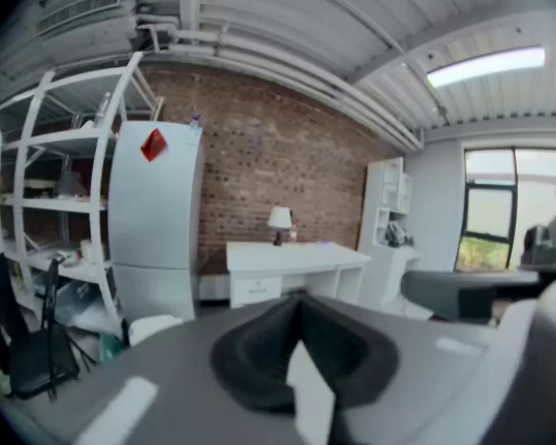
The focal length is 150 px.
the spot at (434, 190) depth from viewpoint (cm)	178
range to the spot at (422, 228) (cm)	196
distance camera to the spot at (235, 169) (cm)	144
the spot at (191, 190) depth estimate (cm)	82
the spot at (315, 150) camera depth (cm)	169
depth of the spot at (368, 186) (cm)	194
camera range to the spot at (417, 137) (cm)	200
